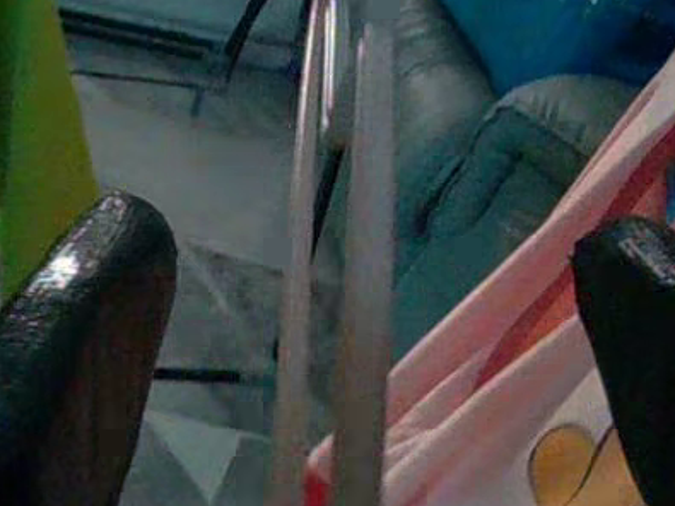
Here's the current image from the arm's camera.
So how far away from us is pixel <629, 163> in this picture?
About 35.9 centimetres from the camera.
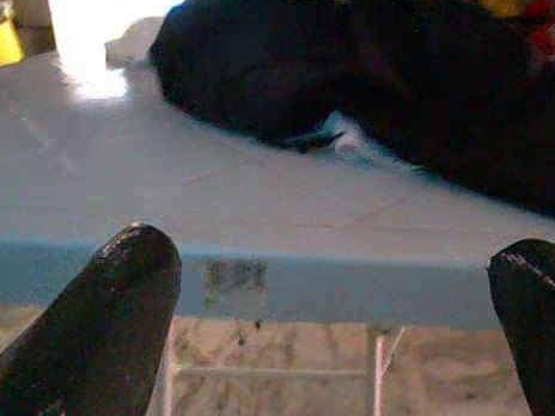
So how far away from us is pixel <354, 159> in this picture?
About 31.1 centimetres from the camera.
